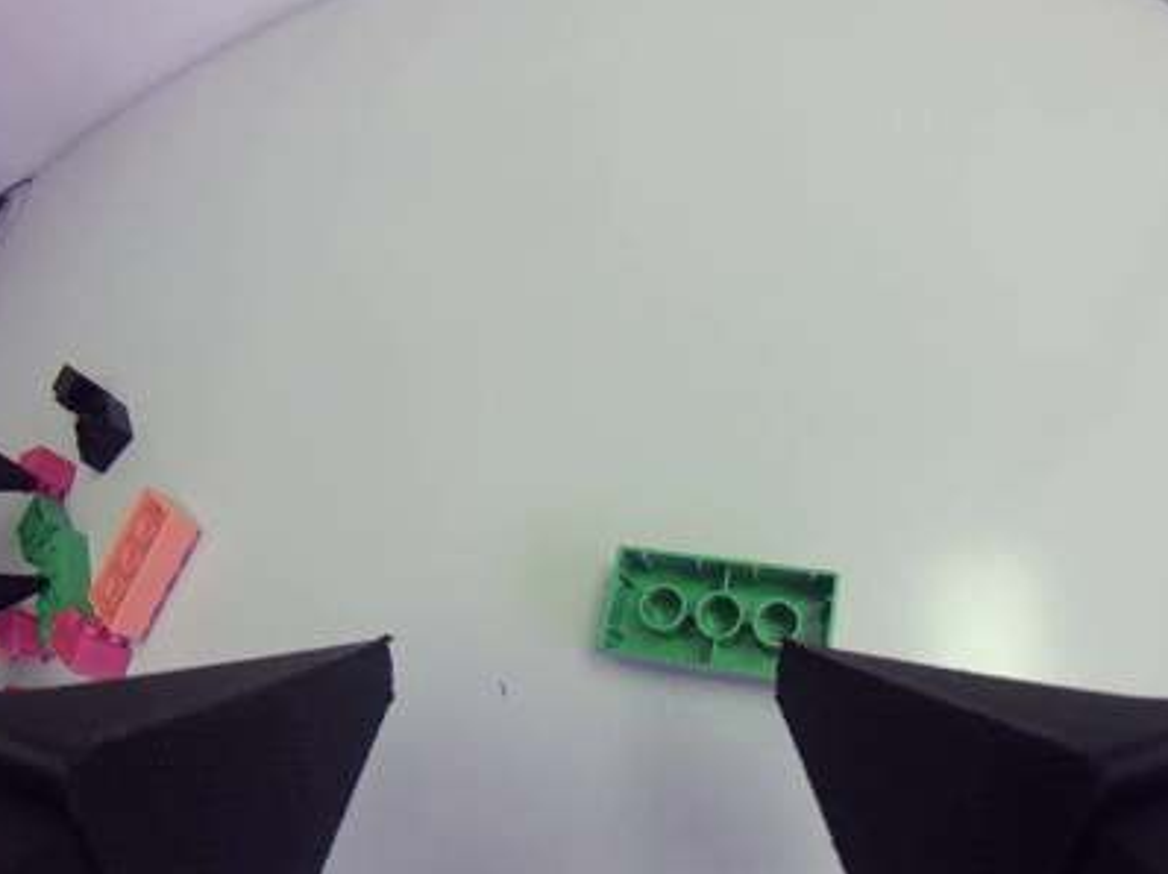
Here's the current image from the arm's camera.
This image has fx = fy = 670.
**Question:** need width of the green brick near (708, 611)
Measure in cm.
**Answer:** The green brick near (708, 611) is roughly 3.1 centimeters across.

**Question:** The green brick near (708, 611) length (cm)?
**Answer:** The length of the green brick near (708, 611) is about 6.3 centimeters.

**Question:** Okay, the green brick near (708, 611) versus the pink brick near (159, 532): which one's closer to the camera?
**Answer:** Comparing how far the green brick near (708, 611) and the pink brick near (159, 532) are from the camera, the nearer is the green brick.

